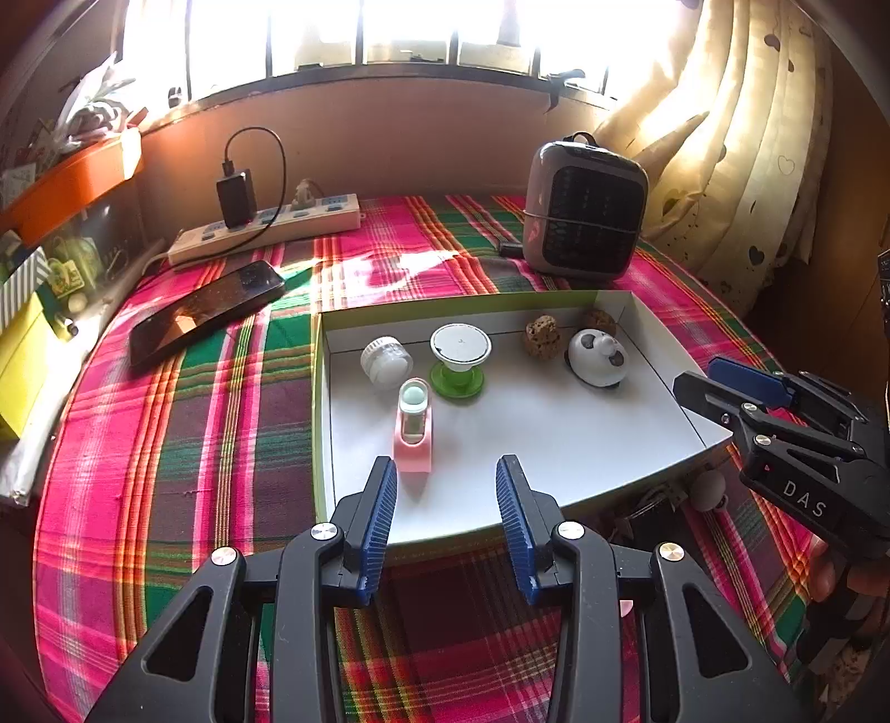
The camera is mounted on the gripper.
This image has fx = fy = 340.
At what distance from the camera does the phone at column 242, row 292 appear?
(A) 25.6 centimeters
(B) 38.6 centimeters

A

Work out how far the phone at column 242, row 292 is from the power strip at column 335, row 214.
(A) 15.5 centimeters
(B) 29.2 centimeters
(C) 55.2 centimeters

A

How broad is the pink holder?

1.7 centimeters

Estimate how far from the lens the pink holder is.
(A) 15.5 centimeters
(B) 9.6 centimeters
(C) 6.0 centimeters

A

